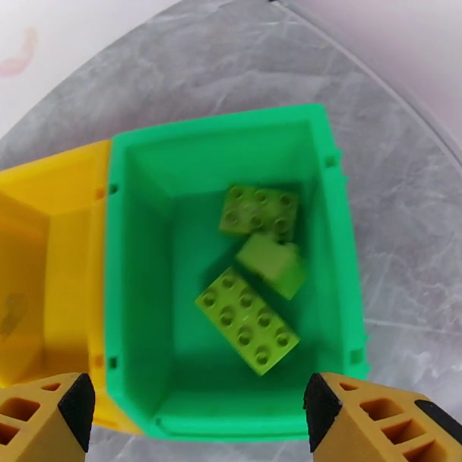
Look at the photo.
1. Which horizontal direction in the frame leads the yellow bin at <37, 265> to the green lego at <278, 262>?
Right.
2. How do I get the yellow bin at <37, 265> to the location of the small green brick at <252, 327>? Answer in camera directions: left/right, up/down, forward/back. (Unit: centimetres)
Right: 16.8 cm, then down: 2.9 cm, then back: 6.4 cm.
